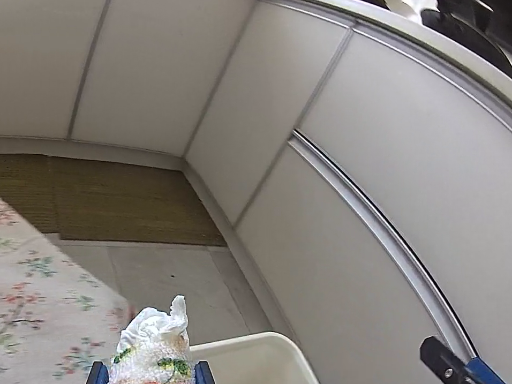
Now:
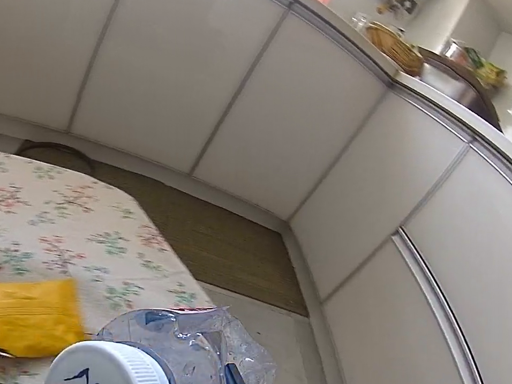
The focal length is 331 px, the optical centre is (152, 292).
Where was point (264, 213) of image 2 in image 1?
[157, 156]
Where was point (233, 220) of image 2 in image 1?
[127, 171]
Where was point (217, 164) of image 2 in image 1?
[93, 120]
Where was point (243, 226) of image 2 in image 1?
[138, 174]
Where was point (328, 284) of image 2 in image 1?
[236, 207]
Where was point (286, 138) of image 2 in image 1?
[158, 74]
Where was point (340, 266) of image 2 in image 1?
[243, 186]
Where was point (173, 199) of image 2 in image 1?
[59, 168]
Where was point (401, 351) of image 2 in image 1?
[327, 256]
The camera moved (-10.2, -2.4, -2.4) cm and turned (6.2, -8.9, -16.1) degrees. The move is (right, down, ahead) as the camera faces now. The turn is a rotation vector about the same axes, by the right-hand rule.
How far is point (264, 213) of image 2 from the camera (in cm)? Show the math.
In image 1: (157, 156)
Lens distortion: too large to triangulate
Estimated depth ≈ 110.1 cm
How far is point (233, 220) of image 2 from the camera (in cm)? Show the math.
In image 1: (127, 171)
Lens distortion: too large to triangulate
Estimated depth ≈ 109.2 cm
